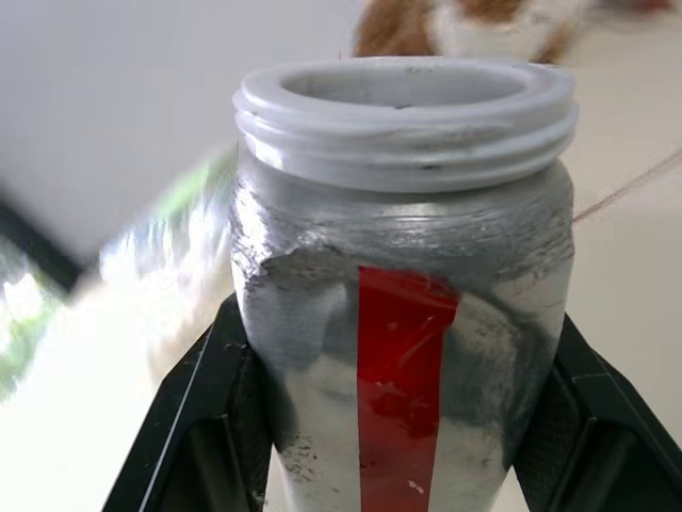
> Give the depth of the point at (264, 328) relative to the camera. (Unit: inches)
2.4 inches
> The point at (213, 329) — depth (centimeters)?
6.9 centimeters
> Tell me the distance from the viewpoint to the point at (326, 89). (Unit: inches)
2.9 inches
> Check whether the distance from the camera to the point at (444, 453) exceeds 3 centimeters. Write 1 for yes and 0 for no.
1
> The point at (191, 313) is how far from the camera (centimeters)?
27.7 centimeters
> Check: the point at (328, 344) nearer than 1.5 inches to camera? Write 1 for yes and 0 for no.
0
